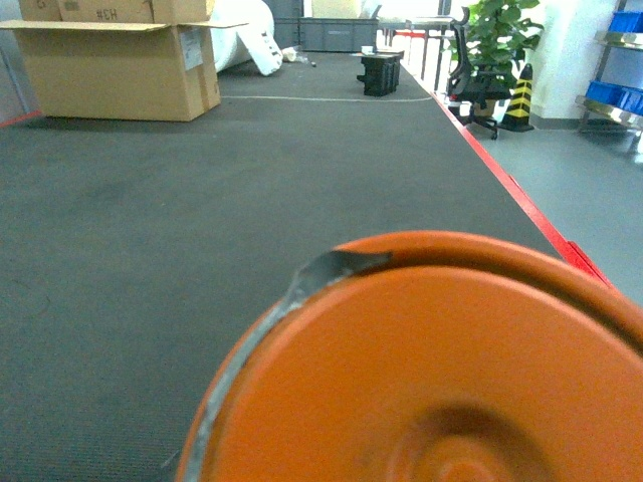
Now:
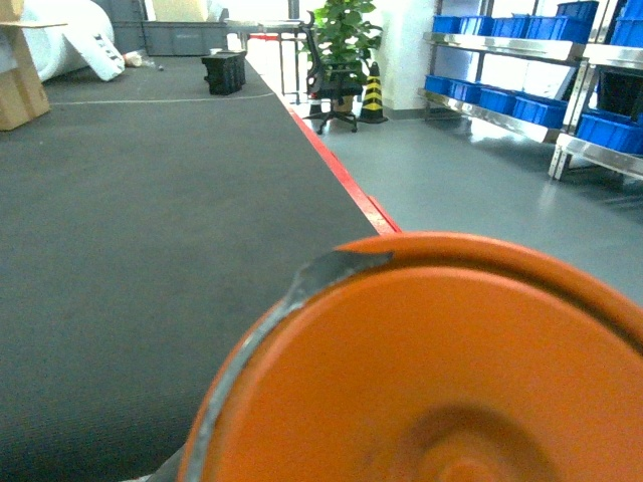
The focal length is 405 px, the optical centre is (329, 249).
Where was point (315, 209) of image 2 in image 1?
hidden
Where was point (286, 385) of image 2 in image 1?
moved
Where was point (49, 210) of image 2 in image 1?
[223, 209]
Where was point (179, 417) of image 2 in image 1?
out of view
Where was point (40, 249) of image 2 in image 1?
[217, 252]
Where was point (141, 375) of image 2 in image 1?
hidden
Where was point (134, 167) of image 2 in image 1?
[297, 169]
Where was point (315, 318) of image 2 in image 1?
moved
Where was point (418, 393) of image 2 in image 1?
moved
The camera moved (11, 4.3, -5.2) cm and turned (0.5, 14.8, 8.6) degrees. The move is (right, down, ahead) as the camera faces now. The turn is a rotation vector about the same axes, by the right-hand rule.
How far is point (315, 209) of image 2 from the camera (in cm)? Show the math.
Same point in image 1: hidden, so can't triangulate
Depth by eye: about 68.4 cm
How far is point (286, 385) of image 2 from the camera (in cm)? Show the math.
Same point in image 1: it moved, so can't triangulate
Depth by eye: about 7.9 cm
